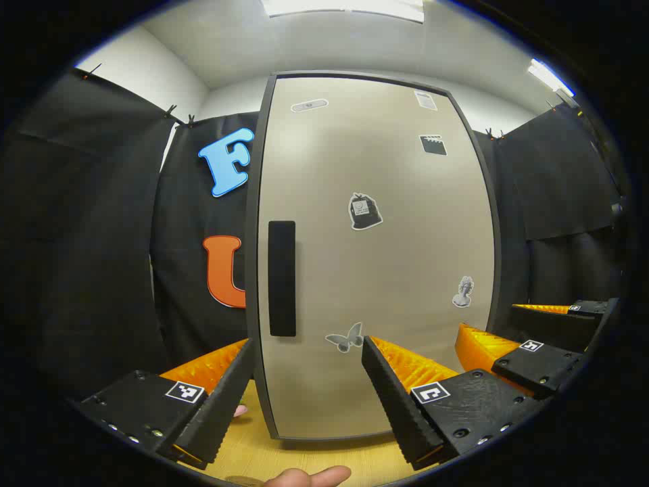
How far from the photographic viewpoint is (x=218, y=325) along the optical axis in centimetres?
77.0

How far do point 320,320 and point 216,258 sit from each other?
700 mm

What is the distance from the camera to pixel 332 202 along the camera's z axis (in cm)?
25.9

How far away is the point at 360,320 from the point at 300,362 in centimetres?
10.2

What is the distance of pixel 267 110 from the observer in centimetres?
25.9

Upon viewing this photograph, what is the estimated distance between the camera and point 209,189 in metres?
0.83

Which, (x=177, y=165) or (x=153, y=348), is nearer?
(x=153, y=348)

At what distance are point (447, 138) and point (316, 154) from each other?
0.23 meters

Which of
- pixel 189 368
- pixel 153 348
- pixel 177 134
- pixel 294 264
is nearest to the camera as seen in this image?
pixel 189 368

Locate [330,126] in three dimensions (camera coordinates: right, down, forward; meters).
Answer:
(0.010, -0.190, 0.267)

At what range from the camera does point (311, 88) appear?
27.0 cm

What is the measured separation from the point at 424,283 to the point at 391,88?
0.38 meters

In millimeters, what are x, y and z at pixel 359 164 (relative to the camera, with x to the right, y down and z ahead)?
(47, -118, 266)

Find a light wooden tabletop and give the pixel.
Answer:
[263,450]

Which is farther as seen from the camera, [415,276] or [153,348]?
[153,348]

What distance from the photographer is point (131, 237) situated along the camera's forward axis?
60.9 cm

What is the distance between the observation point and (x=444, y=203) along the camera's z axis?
27.5 cm

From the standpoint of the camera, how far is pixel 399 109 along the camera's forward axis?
0.923 ft

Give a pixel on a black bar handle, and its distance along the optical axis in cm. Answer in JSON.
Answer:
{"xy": [282, 277], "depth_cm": 24.3}
